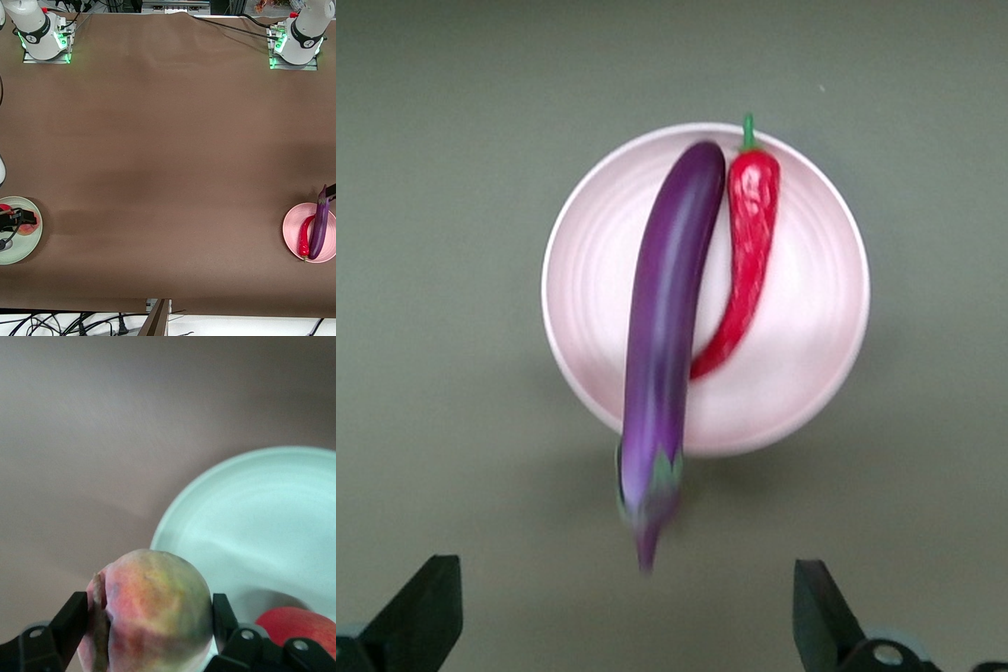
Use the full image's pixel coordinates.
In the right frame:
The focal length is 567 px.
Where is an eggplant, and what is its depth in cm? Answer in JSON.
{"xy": [669, 323], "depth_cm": 31.7}
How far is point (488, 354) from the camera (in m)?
0.38
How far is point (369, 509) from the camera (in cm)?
39.4
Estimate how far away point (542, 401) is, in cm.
37.6
